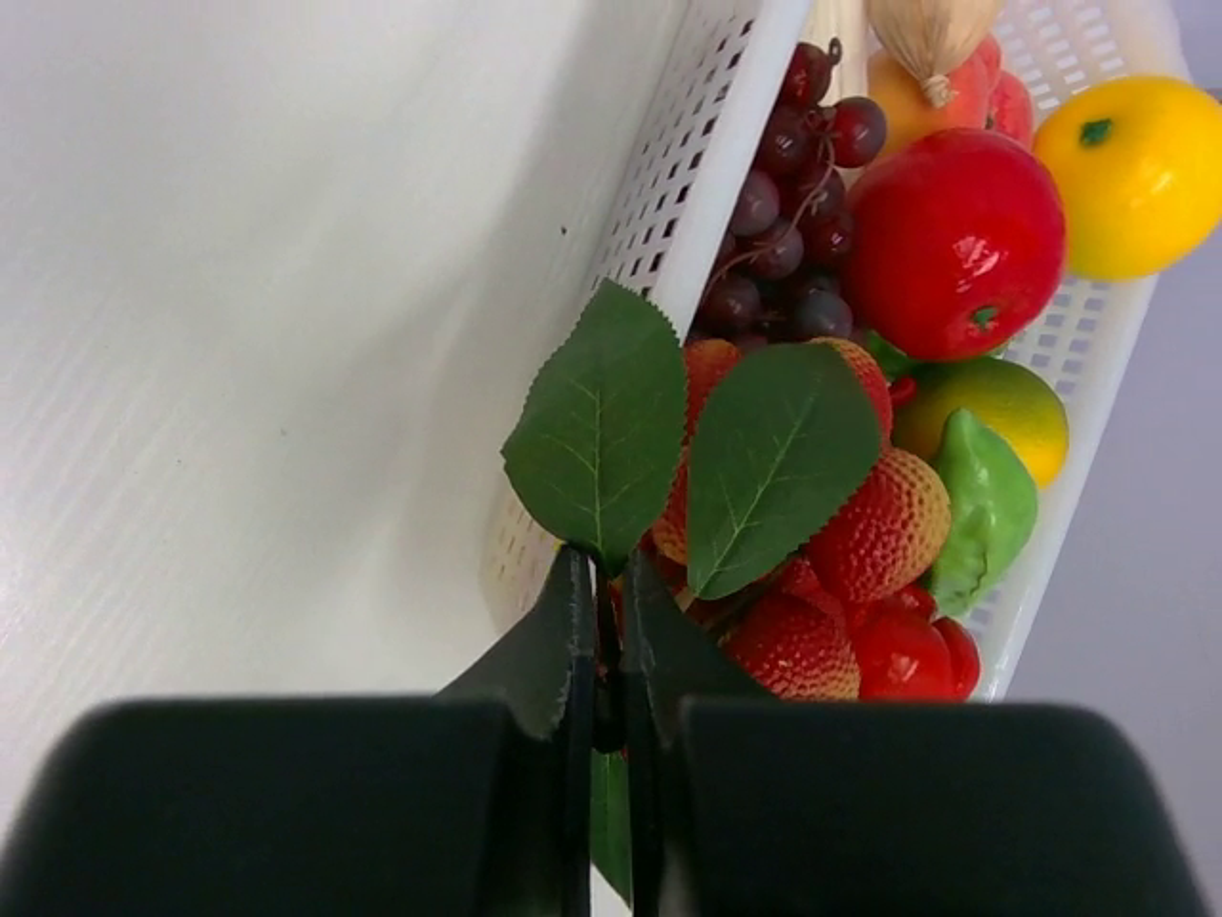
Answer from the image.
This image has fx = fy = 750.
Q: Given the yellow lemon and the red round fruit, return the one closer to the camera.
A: The red round fruit
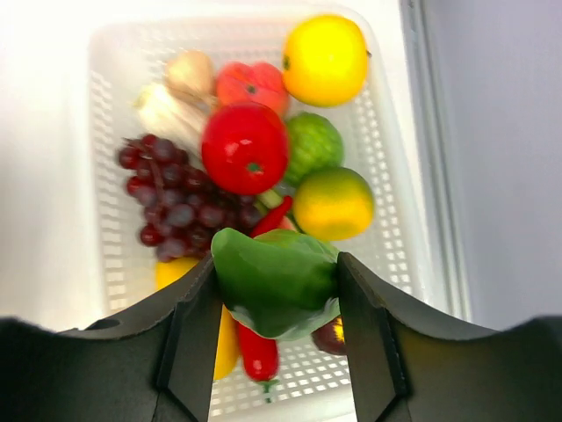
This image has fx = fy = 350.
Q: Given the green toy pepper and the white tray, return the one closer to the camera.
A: The green toy pepper
